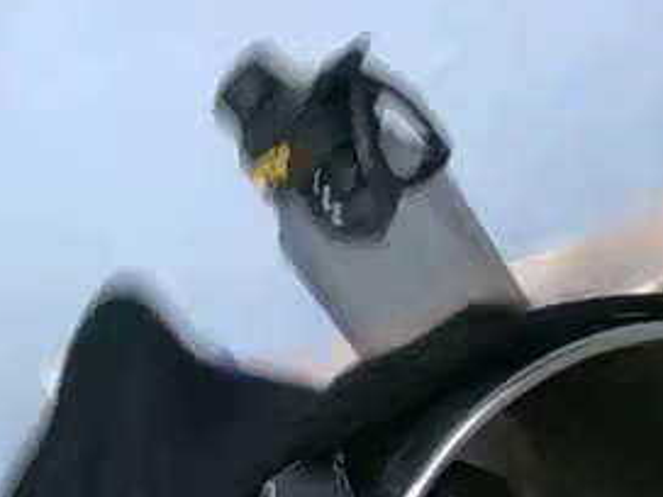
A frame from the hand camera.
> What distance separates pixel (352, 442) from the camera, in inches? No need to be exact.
4in
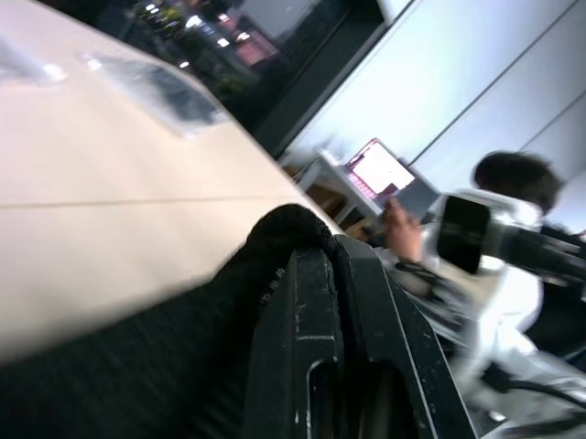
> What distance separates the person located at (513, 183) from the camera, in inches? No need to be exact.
35in
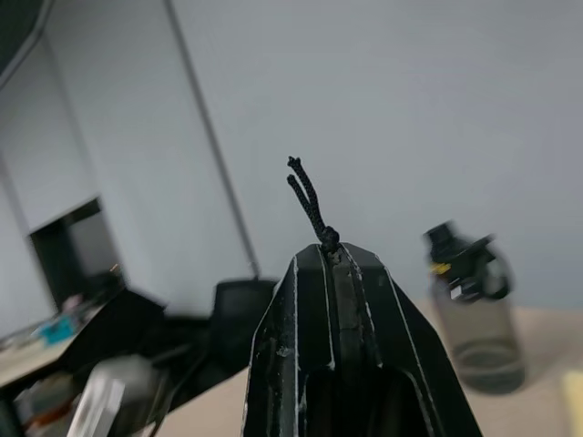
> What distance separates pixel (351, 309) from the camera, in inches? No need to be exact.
3in
